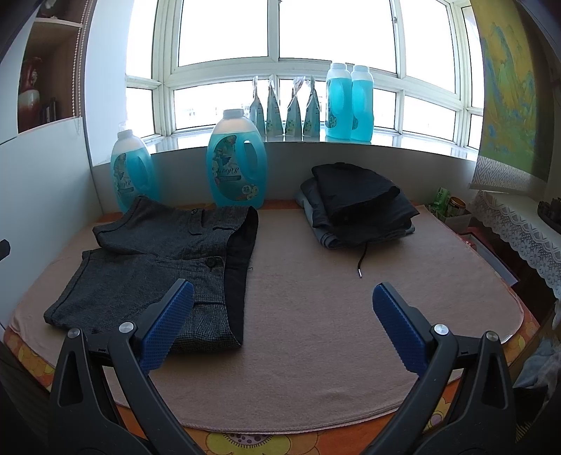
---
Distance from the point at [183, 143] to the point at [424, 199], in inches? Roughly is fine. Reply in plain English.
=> Somewhere around 37 in.
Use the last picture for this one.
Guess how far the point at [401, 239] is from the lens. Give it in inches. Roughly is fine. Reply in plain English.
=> 18 in.
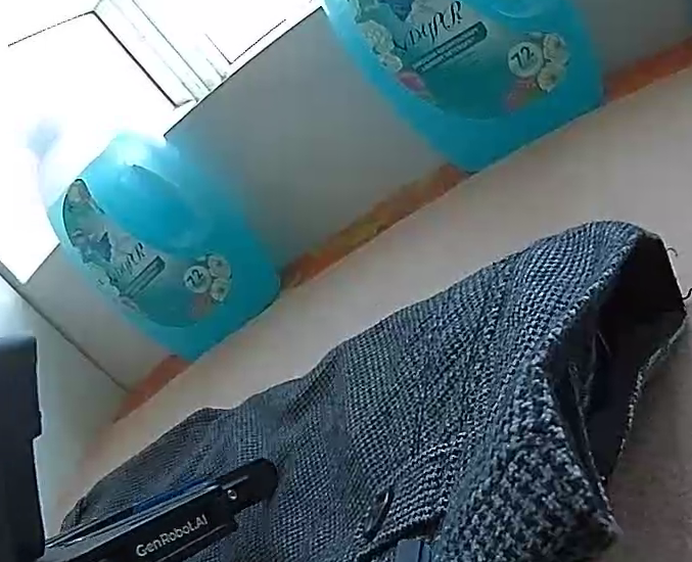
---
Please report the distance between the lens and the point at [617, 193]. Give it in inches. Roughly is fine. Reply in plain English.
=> It's roughly 13 in from the lens.
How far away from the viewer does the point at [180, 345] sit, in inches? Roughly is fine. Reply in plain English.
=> 25 in.
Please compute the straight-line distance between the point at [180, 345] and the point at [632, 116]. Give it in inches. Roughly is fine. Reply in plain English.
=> Around 18 in, point to point.
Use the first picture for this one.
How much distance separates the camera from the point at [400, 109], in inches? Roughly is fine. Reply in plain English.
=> Depth: 48 in.
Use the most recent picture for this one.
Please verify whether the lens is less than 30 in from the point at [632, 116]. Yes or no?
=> yes
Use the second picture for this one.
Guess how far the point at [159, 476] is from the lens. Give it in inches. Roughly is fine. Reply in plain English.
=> Somewhere near 15 in.
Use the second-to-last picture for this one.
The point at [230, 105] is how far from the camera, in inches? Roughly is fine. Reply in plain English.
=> About 47 in.
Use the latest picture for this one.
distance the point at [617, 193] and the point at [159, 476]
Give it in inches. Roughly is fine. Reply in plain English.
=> Roughly 13 in.
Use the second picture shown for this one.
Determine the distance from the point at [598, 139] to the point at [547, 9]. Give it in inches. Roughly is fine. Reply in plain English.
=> Looks like 4 in.
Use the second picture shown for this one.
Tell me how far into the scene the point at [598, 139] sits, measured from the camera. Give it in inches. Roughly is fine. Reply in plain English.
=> Looks like 15 in.
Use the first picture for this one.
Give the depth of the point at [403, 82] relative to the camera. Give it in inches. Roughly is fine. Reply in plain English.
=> The point at [403, 82] sits about 44 in away.
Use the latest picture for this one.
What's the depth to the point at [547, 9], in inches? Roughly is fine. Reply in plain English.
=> Somewhere near 16 in.
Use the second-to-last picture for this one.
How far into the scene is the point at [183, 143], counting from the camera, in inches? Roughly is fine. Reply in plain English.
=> It's about 28 in away.
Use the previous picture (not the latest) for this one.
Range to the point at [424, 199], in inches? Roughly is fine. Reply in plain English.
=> Around 28 in.
